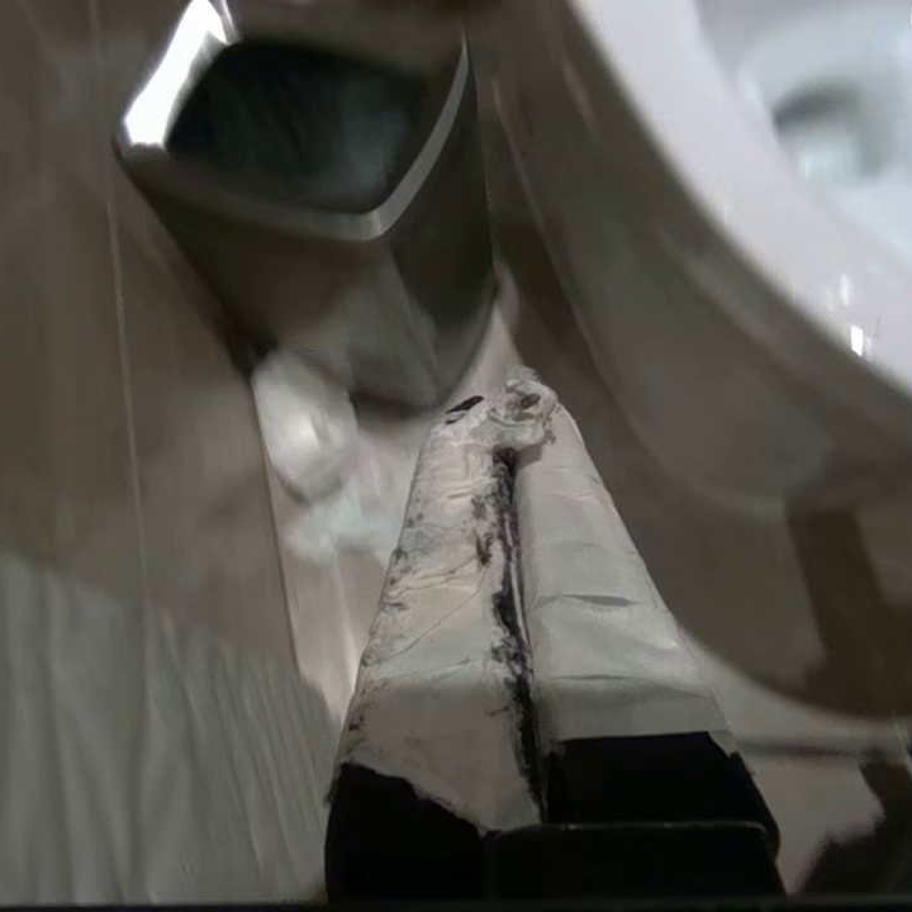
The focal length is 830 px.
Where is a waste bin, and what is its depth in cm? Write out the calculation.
Pixel: (299, 150)
Edges: (129, 175), (488, 230)
Span in the image = √((488 − 129)² + (230 − 175)²) = 363 px
Real span ≈ 28.1 cm
Distance = focal length × real span / span in the image = 830 × 28.1 / 363 = 64.3 cm
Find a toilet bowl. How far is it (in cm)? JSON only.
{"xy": [845, 295], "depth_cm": 30.4}
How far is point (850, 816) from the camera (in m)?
0.622
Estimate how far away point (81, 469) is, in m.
0.449
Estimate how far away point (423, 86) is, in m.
0.568
